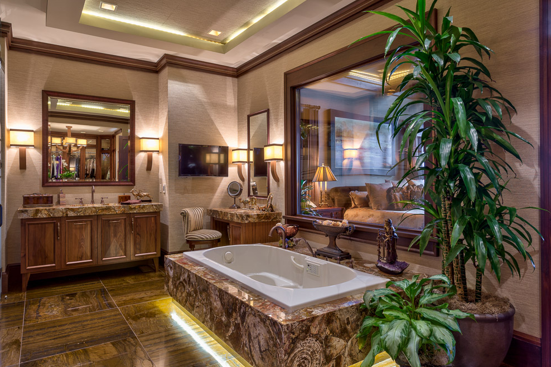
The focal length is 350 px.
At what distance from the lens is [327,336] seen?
75.6 inches

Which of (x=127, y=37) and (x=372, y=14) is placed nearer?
(x=372, y=14)

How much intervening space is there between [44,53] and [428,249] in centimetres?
488

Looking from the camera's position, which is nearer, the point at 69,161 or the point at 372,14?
the point at 372,14

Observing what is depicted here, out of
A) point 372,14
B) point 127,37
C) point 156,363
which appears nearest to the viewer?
point 156,363

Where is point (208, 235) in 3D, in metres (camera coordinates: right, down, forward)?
(-0.87, 0.67, 4.53)

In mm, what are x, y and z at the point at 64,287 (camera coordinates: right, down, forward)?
(-2408, 1190, 4023)

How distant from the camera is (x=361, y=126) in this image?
3.51 meters

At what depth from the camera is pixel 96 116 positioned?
479 centimetres

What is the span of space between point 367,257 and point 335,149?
1.20 meters

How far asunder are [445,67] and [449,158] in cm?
59

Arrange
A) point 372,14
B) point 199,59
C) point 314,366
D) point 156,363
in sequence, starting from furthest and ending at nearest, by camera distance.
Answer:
1. point 199,59
2. point 372,14
3. point 156,363
4. point 314,366

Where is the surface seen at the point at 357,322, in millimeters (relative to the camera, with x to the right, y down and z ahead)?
(485, 822, 2073)

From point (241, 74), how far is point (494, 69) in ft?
12.0

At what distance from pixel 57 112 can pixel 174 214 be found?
1965mm

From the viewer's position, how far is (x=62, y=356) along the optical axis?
8.06ft

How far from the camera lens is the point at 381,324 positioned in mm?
1917

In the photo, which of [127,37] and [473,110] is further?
[127,37]

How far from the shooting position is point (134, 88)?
503 cm

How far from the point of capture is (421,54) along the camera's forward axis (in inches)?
83.6

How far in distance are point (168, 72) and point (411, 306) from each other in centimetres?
427

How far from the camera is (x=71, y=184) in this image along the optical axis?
15.0ft

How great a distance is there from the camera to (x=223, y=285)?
2.44 m
